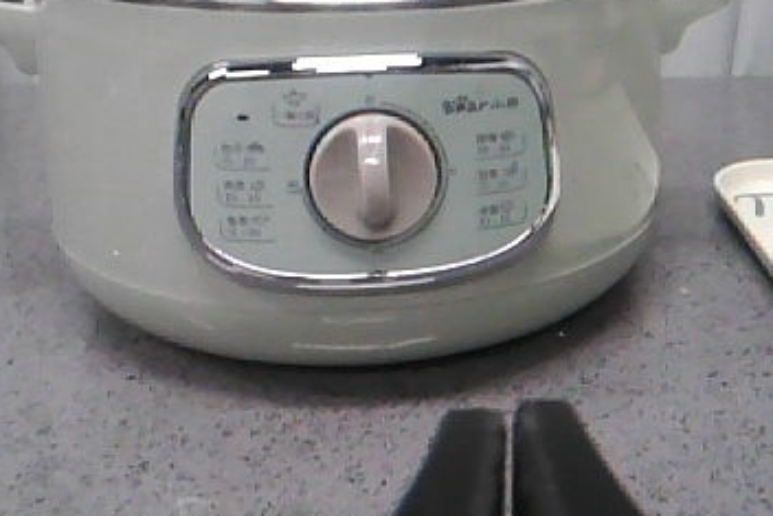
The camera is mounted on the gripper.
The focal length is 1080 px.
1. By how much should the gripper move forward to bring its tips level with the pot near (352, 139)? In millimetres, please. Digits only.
207
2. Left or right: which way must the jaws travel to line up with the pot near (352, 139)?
left
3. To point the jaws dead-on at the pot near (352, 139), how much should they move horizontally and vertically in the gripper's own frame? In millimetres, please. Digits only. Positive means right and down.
-41, 29
